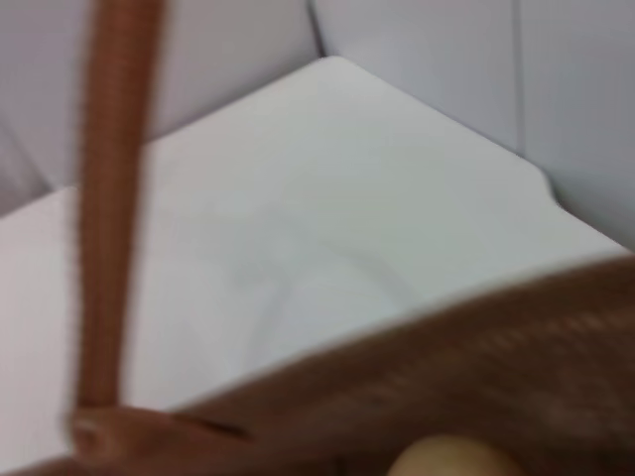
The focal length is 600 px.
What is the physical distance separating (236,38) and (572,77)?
45.2cm

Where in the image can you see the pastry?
(446, 461)

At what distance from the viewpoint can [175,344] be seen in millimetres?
444

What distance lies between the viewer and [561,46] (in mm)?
390

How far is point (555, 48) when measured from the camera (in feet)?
1.30

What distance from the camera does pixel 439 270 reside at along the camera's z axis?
0.43 metres

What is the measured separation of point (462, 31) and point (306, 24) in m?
0.33

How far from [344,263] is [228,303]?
0.309 ft

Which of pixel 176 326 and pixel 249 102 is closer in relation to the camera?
pixel 176 326

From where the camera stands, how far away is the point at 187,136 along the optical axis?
2.261 feet

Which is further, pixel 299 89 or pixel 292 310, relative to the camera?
pixel 299 89

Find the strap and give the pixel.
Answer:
[114, 198]

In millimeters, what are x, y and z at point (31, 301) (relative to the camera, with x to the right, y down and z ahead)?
(-258, 55, 534)

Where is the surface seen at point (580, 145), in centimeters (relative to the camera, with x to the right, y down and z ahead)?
(17.7, -6.5, 41.8)

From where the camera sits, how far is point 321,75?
0.71 meters

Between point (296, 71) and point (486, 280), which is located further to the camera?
point (296, 71)

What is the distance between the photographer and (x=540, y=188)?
0.46 metres

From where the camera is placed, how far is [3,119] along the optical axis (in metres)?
0.66

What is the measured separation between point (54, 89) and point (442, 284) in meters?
0.49
